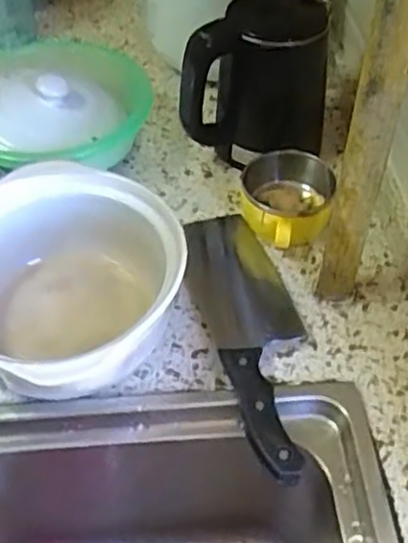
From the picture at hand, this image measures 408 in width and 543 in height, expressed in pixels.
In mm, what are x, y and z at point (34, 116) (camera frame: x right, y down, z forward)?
(-182, -167, 709)

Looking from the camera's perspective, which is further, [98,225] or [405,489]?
[98,225]

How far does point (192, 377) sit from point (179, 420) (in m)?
0.04

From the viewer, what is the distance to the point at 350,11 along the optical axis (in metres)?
0.84

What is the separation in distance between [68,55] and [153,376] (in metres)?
0.44

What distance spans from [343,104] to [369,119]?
0.41 meters

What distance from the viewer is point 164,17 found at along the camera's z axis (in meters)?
0.82

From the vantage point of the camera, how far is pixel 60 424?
556mm

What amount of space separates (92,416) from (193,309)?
0.14 meters

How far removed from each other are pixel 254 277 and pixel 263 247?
32mm

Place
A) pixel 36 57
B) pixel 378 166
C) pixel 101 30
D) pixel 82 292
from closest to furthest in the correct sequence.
pixel 378 166
pixel 82 292
pixel 36 57
pixel 101 30

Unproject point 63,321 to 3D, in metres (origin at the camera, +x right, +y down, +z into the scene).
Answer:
(-0.129, 0.046, 0.622)

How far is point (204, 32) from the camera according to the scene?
65.4 centimetres

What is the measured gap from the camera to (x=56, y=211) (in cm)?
63.5

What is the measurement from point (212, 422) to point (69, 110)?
1.209ft

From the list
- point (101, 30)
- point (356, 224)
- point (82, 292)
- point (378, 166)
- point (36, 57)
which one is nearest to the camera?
point (378, 166)

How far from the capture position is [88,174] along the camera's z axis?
618mm

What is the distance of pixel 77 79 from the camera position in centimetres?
80.3

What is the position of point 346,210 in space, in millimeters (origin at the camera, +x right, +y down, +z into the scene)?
(116, -50, 539)

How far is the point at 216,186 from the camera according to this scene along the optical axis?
0.74m

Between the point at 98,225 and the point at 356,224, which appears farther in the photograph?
the point at 98,225

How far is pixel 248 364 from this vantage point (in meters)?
0.56
